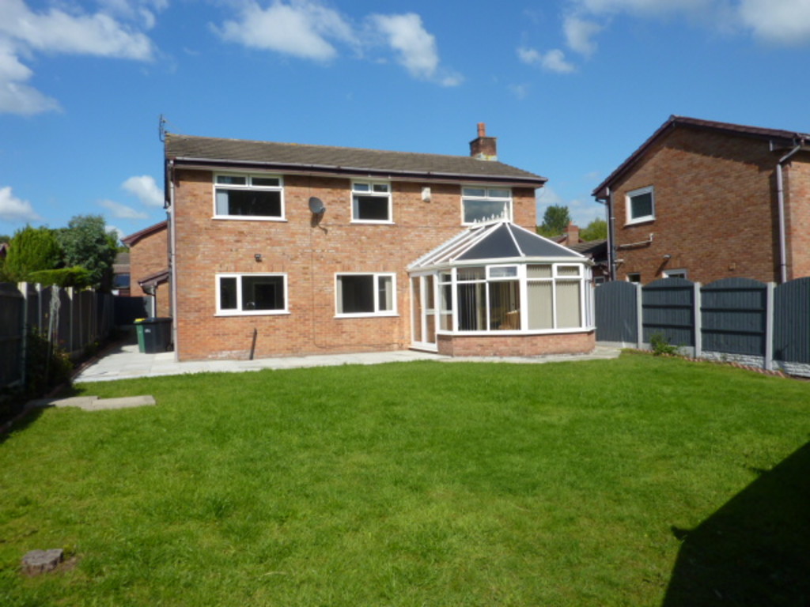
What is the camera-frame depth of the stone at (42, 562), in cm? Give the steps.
Edges: (20, 562), (62, 560)
Actual size parallel to the image plane ≈ 24.4 cm
Apparent size = √((62 - 20)² + (562 - 560)²) = 42 px
Focal length ≈ 580 px
Depth = focal length · actual size / apparent size = 580 · 24.4 / 42 = 337.0 cm
